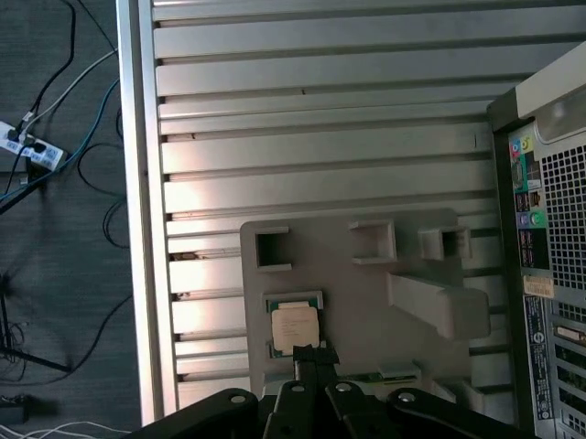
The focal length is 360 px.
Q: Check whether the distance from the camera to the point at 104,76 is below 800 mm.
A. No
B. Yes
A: A
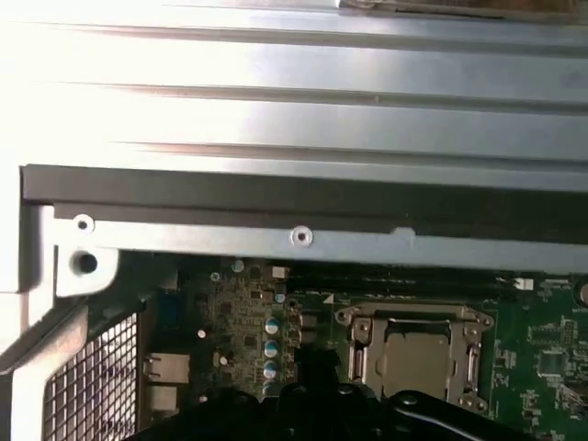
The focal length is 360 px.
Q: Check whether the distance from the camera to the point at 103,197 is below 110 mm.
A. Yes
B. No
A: A
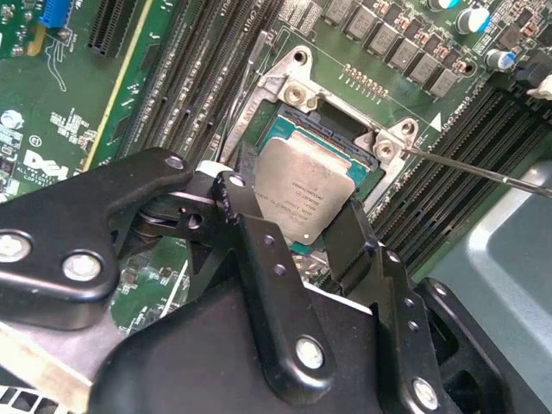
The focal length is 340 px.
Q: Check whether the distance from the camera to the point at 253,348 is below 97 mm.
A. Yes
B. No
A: A
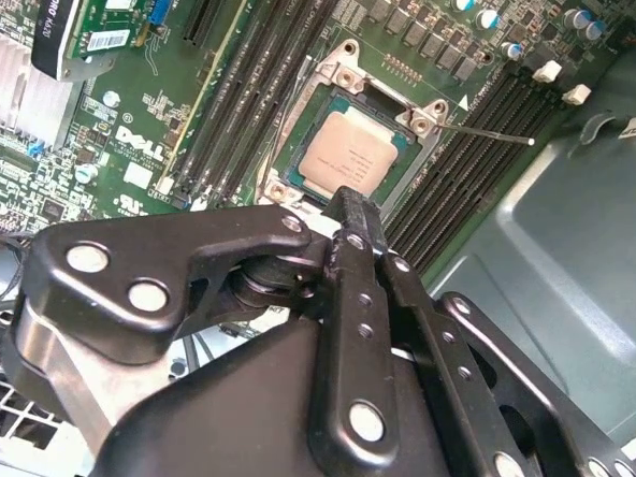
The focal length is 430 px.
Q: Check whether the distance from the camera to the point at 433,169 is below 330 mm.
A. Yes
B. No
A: A
